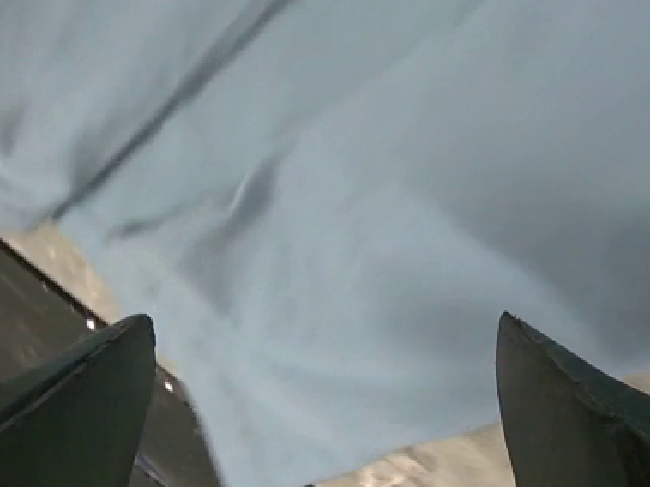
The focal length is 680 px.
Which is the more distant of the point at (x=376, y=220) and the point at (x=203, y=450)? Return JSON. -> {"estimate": "point at (x=203, y=450)"}
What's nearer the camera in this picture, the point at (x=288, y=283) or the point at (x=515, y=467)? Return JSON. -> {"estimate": "point at (x=515, y=467)"}
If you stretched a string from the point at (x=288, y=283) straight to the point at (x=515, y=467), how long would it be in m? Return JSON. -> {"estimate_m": 0.134}
